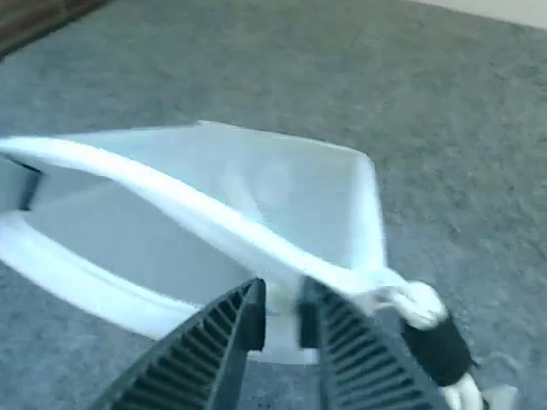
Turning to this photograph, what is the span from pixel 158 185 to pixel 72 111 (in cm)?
32.9

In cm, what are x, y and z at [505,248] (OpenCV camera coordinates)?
(12.8, 2.4, 23.9)

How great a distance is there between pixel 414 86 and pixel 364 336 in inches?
11.01

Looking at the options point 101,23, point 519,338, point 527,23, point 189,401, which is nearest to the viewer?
point 189,401

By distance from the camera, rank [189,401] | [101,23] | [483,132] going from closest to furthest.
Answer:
1. [189,401]
2. [483,132]
3. [101,23]

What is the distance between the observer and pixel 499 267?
233mm

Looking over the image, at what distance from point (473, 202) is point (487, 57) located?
14.5cm

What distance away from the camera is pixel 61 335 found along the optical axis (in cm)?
26.4

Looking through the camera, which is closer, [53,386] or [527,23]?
[53,386]

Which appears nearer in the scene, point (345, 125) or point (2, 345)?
point (2, 345)

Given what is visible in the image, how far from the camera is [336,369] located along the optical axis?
0.300ft

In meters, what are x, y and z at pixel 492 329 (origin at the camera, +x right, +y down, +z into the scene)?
(0.108, 0.062, 0.214)

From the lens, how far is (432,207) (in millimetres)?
265

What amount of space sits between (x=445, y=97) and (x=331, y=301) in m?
0.258

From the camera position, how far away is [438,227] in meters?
0.256

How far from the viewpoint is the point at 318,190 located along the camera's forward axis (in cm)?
26.4

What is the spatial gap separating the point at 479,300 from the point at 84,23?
1.630 feet

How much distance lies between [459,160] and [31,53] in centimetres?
44.9

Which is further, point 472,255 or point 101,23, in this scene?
point 101,23

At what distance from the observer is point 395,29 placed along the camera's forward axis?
0.385m

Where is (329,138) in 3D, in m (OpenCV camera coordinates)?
(0.040, -0.049, 0.320)

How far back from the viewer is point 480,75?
32.9 cm

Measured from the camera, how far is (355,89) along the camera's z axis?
347mm
